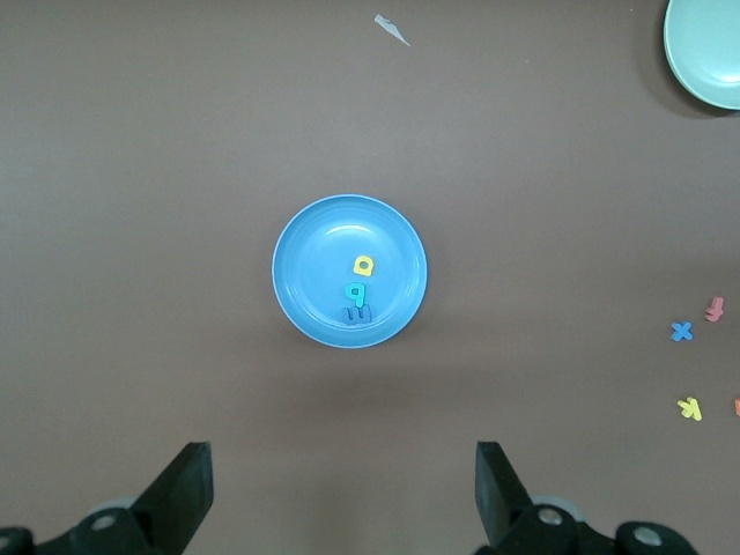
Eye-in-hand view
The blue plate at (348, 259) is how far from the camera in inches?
23.0
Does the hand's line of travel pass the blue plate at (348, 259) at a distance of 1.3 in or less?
no
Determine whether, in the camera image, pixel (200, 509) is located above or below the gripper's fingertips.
below
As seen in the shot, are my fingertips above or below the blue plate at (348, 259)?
below
